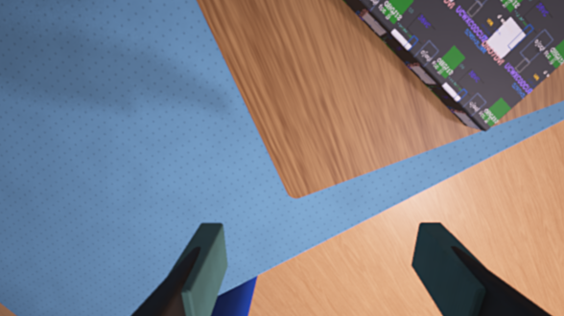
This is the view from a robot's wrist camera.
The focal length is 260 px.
In gripper coordinates, how is the box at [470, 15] offset from the fingertips? Report lengths in cm. Reply in plain English.

To get to the box: 11.7 cm right, 10.2 cm up and 13.3 cm forward.

Find: distance between gripper tips and the spot at [42, 241]. Report lengths in cm. Tell me briefly.

roughly 37.6 cm

Is the gripper's aim off the spot at [305, 177] by no more than 1.6 cm?

No.

What's the approach-axis offset to the spot at [305, 177] from the fingertips? Report lengths in cm. Tell me briefly.

The spot at [305, 177]: 16.9 cm.

